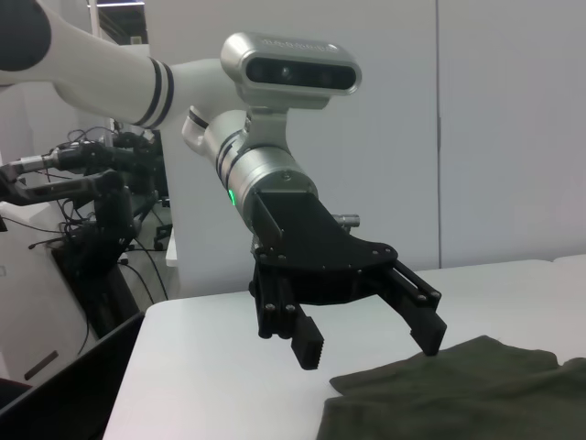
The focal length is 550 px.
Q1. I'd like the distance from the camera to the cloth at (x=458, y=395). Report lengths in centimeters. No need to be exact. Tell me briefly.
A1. Measured from the camera, the cloth at (x=458, y=395) is 48 centimeters away.

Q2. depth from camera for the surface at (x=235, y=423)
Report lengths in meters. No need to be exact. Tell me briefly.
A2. Along the camera's viewing axis, the surface at (x=235, y=423) is 0.48 meters out.

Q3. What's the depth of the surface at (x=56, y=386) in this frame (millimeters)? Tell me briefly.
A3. From the viewpoint of this photo, the surface at (x=56, y=386) is 618 millimeters away.

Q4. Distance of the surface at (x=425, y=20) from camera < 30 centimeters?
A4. No

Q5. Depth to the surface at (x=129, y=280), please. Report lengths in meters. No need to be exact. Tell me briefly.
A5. The surface at (x=129, y=280) appears at a camera distance of 2.28 meters.

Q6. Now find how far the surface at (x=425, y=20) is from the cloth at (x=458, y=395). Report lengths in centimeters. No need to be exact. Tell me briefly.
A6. Measured in 3D, the distance from the cloth at (x=458, y=395) to the surface at (x=425, y=20) is 52 centimeters.

